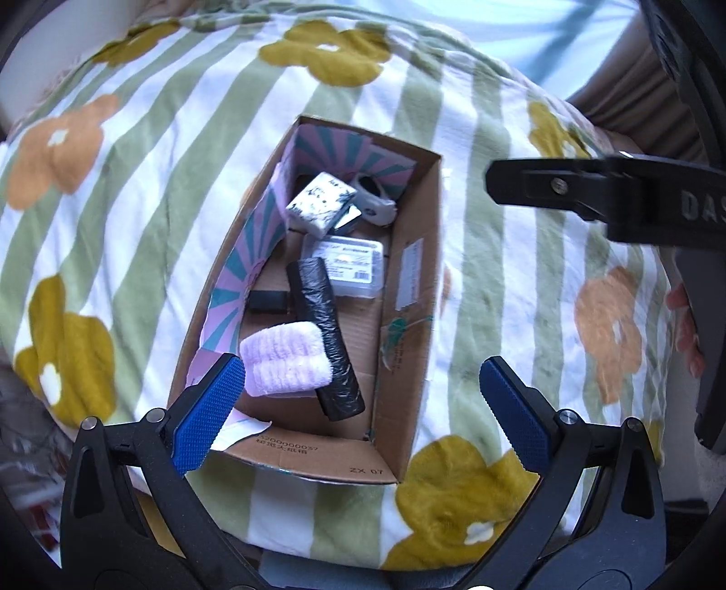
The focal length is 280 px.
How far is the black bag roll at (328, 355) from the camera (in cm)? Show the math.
Physical span ≈ 15.8 cm
Opposite edges: (301, 257), (346, 418)
Apparent span = √((346 - 301)² + (418 - 257)²) = 167 px
Depth = focal length · physical span / apparent span = 280 · 15.8 / 167 = 26.5 cm
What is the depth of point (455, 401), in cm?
29.8
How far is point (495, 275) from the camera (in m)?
0.360
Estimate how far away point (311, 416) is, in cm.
25.7
